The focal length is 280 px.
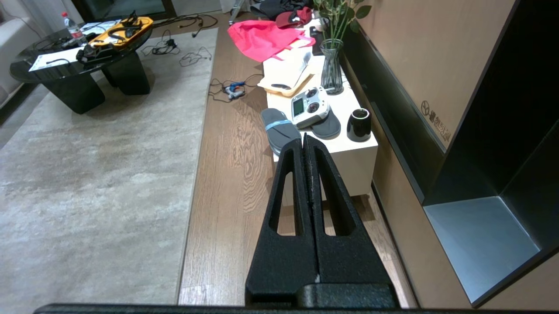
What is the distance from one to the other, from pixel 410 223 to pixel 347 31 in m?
0.932

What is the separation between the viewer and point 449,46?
63.0 centimetres

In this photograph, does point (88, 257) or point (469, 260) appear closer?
point (469, 260)

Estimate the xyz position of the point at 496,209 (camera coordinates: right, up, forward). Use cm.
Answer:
(64.9, -15.7, 80.5)

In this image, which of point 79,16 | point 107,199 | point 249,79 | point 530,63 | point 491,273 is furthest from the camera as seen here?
point 79,16

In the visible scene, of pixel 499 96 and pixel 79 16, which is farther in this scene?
pixel 79 16

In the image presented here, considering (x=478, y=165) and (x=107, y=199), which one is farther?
(x=107, y=199)

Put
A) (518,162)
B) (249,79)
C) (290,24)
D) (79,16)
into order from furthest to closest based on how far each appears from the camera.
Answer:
(79,16), (249,79), (290,24), (518,162)

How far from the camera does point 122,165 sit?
1.647m

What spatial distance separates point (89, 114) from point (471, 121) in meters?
2.331

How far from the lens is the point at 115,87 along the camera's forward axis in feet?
7.450

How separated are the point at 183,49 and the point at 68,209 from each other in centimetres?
169.6

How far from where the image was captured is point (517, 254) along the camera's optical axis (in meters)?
0.720

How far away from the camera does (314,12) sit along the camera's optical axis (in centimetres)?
172.8

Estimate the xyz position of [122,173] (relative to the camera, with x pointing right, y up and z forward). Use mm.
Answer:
(-883, -97, 1602)

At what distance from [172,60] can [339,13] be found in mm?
1823

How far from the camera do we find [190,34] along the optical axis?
109.86 inches

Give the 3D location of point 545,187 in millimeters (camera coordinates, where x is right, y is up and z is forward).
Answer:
(724, -82, 730)

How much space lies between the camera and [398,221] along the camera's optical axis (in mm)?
1043

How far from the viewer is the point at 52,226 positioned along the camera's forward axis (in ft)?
4.620

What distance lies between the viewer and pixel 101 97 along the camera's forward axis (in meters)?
2.105

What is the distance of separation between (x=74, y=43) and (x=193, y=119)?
945 mm

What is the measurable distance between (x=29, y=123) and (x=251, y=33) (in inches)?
71.56
